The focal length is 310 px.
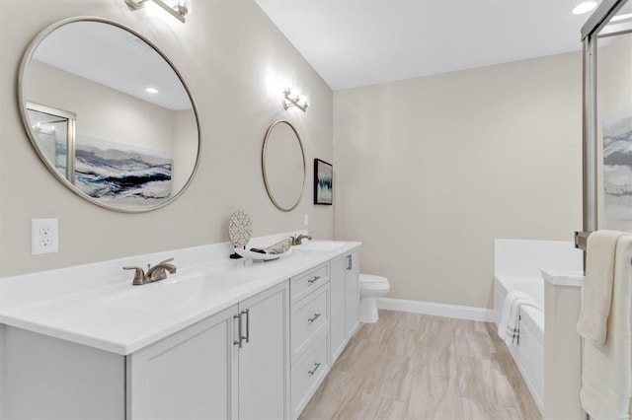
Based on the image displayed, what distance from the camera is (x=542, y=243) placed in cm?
304

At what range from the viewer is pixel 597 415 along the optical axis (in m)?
1.07

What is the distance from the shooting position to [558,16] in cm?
242

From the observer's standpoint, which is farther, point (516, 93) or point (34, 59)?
point (516, 93)

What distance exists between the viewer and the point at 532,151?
3.06m

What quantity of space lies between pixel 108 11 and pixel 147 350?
51.8 inches

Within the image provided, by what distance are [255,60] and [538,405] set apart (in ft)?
9.56

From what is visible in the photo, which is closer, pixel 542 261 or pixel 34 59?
pixel 34 59

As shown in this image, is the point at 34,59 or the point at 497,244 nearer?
the point at 34,59

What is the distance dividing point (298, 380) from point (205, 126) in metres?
1.51

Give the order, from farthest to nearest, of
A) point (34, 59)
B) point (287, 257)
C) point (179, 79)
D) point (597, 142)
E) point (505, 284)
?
point (505, 284) → point (287, 257) → point (179, 79) → point (597, 142) → point (34, 59)

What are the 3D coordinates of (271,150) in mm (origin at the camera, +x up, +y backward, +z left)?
(478, -2441, 359)

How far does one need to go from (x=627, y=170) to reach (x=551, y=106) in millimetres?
2388

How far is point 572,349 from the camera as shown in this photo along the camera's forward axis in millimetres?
1262

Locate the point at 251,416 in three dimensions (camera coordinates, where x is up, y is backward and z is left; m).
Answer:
(-0.83, -1.23, 0.26)

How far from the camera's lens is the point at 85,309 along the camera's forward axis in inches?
37.8

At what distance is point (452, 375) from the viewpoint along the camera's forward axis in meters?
2.19

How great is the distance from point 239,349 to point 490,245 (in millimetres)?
2962

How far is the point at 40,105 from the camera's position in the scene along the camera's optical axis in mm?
1038

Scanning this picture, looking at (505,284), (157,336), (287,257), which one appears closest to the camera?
(157,336)

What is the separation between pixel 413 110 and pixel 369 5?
1475 mm

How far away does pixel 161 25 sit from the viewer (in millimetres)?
1479

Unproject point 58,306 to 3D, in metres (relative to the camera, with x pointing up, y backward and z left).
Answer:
(-0.31, -0.98, 0.83)
